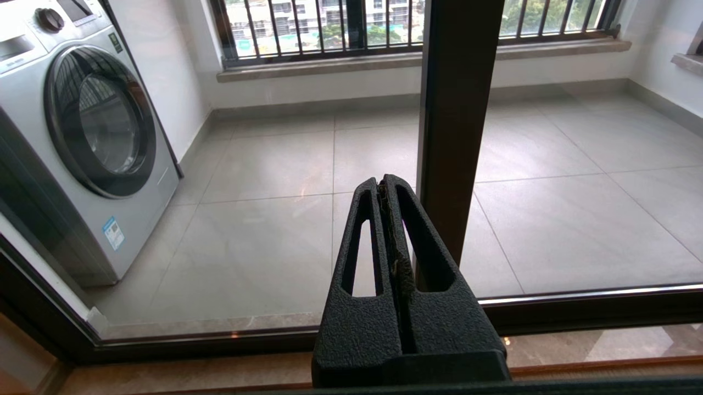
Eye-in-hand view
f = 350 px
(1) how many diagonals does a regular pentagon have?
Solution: A regular pentagon has five diagonals.
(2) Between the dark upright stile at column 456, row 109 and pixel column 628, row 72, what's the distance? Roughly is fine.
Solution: 2.3 m
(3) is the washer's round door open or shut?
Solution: The round door is shut.
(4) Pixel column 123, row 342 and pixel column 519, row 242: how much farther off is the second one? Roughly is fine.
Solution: 0.3 m
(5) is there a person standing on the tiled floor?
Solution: No, nobody's there.
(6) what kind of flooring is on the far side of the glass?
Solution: It's light grey tile laid in large squares.
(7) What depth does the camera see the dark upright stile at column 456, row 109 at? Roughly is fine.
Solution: 0.5 m
